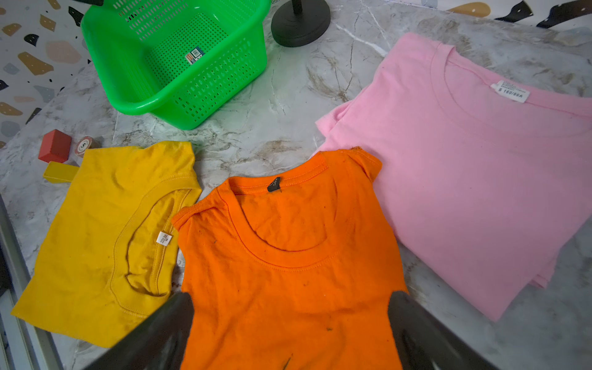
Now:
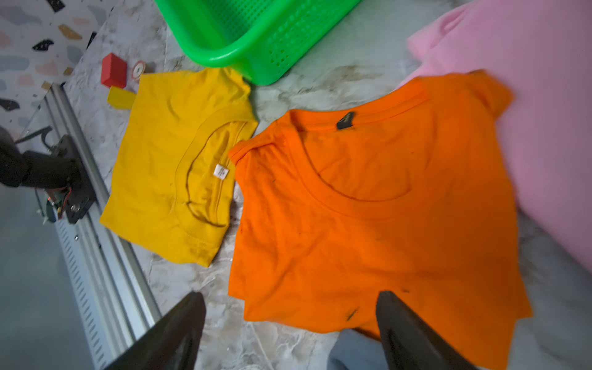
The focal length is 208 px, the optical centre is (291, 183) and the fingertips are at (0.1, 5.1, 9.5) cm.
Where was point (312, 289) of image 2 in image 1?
[251, 346]
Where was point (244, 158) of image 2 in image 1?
[187, 223]
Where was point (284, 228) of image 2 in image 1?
[224, 287]
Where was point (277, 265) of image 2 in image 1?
[218, 327]
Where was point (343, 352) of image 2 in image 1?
out of view
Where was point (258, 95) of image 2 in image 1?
[202, 164]
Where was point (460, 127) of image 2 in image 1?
[350, 187]
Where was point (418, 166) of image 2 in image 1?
[329, 217]
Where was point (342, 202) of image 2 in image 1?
[275, 255]
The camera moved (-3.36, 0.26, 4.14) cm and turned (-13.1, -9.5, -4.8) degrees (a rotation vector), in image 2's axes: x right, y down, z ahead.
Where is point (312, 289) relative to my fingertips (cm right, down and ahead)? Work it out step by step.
Match in image 1: (251, 346)
Lens distortion: small
With the camera's turn undone = (251, 346) rotated by (13.1, 9.5, 4.8) degrees = (279, 276)
Parallax in x = 279 − 312 = -33 px
Pixels from centre = 279 − 291 = -12 px
Depth = (focal length × move right − pixels from centre × move ahead) ÷ parallax = (208 × (-3.36) − (-12) × 4.14) ÷ (-33) = (-698.88 − (-49.68)) ÷ (-33) = -649.2 ÷ (-33) = 19.7 cm
Right of the camera ≈ 2.0 cm
Down from the camera ≈ 9.4 cm
From the fingertips = (right, down, depth) − fingertips = (2.0, 9.4, 19.7) − (0.1, 5.1, 9.5) = (1.9, 4.3, 10.2) cm
Between the fingers? no
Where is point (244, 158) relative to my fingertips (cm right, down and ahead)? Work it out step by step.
Match in image 1: (187, 223)
Lens distortion: small
With the camera's turn undone = (187, 223) rotated by (13.1, 9.5, 4.8) degrees = (227, 167)
Parallax in x = 227 − 244 = -17 px
Pixels from centre = 227 − 291 = -64 px
Depth = (focal length × move right − pixels from centre × move ahead) ÷ parallax = (208 × (-3.36) − (-64) × 4.14) ÷ (-17) = (-698.88 − (-264.96)) ÷ (-17) = -433.92 ÷ (-17) = 25.5 cm
Right of the camera ≈ -5.7 cm
Down from the camera ≈ -2.9 cm
From the fingertips = (right, down, depth) − fingertips = (-5.7, -2.9, 25.5) − (0.1, 5.1, 9.5) = (-5.8, -8.0, 16.0) cm
Between the fingers? no
